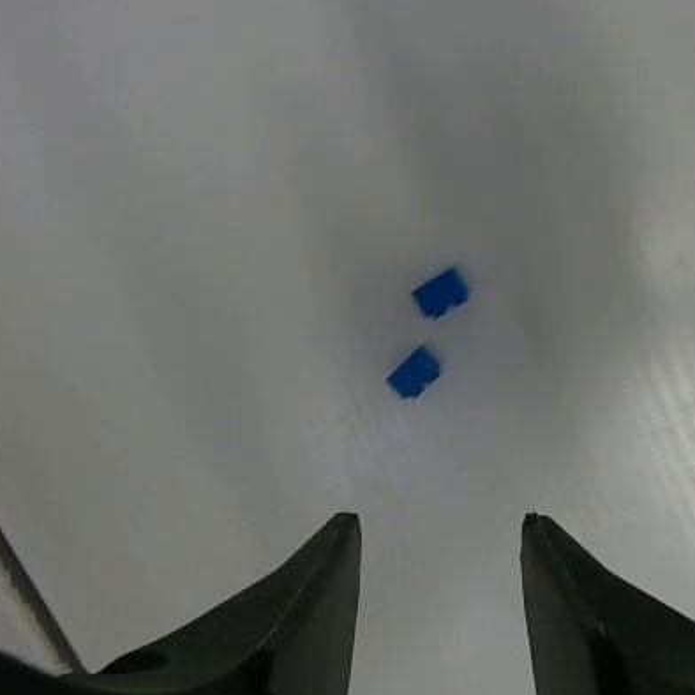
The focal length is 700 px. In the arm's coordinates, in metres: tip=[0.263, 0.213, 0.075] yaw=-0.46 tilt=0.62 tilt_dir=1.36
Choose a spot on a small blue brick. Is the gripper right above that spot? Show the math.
Small blue brick: pixel (417, 371)
Spot straight below the gripper: (488, 424)
Offset right in the image: about -0.024 m
Offset up in the image: about 0.018 m
Image right, in the arm's axes = (cos(yaw), sin(yaw)) = (cos(-0.46), sin(-0.46)) = (0.896, -0.444)
Image up, in the arm's axes = (-sin(yaw), cos(yaw)) = (0.444, 0.896)
Move = offset right * image right + offset up * image up = -0.024 * (0.896, -0.444) + 0.018 * (0.444, 0.896) = (-0.014, 0.027) m
New position = tip + move = (0.263, 0.213) + (-0.014, 0.027) = (0.249, 0.240) m
Length of the move = sqrt((-0.014)^2 + 0.027^2) = 0.030 m
Lined up (within 0.02 m)? 0.030 >= 0.02, so no
